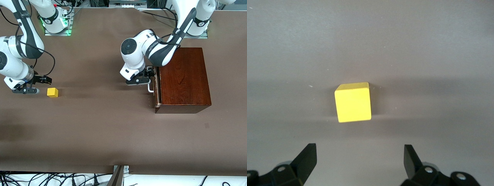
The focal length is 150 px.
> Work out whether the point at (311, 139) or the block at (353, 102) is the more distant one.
point at (311, 139)
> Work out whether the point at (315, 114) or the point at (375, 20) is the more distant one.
point at (315, 114)
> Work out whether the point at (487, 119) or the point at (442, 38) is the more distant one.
point at (487, 119)
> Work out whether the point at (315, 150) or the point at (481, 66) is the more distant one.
point at (481, 66)
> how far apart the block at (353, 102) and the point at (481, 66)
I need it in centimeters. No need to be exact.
22
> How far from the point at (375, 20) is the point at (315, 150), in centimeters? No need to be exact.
20
